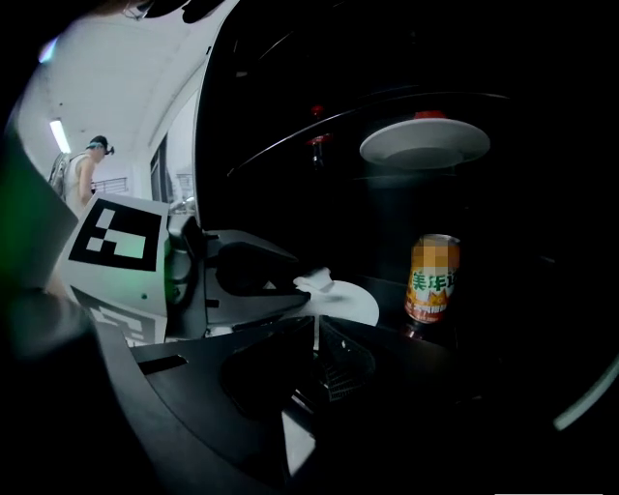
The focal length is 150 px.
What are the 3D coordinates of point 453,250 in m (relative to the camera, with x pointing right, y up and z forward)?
(0.155, -0.004, 0.131)

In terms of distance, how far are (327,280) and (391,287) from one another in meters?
0.14

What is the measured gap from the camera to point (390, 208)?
297 mm

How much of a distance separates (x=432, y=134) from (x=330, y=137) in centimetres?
20.7

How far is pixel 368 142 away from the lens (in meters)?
0.13

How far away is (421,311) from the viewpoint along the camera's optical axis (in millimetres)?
162

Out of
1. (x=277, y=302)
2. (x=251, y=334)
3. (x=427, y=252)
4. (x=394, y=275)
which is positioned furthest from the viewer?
(x=394, y=275)

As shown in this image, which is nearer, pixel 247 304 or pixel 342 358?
pixel 342 358

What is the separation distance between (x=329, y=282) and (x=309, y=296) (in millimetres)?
138

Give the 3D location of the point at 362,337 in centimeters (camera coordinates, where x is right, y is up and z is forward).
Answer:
(2.5, -5.1, 7.2)

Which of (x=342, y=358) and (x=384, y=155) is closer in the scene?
(x=342, y=358)

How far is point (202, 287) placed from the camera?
0.300 feet

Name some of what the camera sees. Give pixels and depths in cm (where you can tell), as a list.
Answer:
- shelf plate [425,142]: 9.5 cm
- orange can [430,277]: 14.8 cm
- person [85,175]

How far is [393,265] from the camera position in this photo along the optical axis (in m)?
0.31

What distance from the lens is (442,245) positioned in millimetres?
138

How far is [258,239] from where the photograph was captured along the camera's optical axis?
164mm

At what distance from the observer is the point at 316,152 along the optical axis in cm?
24.8

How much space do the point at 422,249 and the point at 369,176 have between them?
0.690ft
